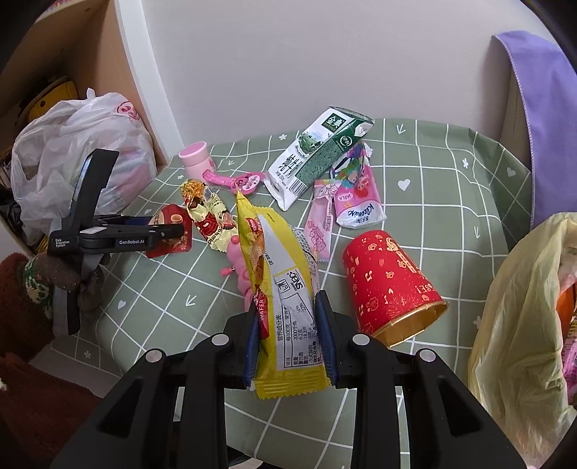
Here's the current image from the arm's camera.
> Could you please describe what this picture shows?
A black gripper is positioned over a yellow packet on a patterned table strewn with assorted items, with a second gripper at the left and plastic bags on either side.
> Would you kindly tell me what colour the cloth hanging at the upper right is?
The hanging cloth is purple.
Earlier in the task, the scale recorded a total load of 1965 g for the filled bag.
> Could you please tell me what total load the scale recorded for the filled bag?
The scale recorded a total load of 1965 g.
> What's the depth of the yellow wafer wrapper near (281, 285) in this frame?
Somewhere near 104 mm.
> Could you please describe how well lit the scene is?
Fairly bright and even.
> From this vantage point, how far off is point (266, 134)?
Depth: 370 mm.
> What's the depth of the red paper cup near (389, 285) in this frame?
About 138 mm.
